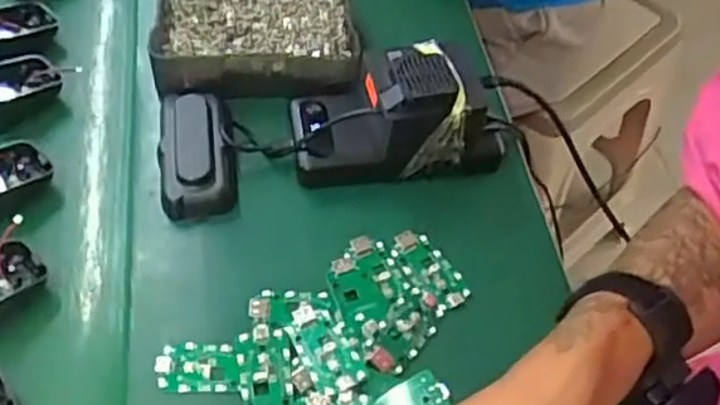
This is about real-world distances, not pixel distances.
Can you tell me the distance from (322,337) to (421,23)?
0.339m

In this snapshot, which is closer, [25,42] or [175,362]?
[175,362]

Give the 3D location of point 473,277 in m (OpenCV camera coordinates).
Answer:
(0.078, 0.051, 0.527)

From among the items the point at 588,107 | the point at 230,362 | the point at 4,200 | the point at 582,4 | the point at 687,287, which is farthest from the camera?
the point at 588,107

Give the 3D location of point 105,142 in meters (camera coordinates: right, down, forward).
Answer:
(-0.195, -0.046, 0.588)

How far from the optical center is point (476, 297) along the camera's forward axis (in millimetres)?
519

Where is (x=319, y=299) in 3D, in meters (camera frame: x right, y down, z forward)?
(-0.027, 0.064, 0.506)

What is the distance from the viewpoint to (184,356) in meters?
0.474

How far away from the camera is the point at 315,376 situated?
0.465 meters

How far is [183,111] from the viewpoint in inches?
22.49

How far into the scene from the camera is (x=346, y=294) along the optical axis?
508 millimetres

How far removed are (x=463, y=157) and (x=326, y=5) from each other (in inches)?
7.42

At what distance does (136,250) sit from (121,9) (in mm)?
299

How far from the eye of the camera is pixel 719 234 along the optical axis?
0.439 meters

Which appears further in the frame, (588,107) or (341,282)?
(588,107)

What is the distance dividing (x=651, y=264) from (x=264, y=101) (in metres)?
0.331

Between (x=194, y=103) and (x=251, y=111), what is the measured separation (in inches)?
2.16

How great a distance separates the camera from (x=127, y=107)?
0.607 metres

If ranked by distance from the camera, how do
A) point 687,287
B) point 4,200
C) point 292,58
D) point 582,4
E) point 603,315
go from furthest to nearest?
point 582,4 → point 292,58 → point 4,200 → point 687,287 → point 603,315

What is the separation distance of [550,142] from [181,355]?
66.1 centimetres

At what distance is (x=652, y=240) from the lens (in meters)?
0.441

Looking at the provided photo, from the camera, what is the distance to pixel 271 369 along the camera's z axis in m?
0.469

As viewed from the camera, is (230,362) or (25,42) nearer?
(230,362)
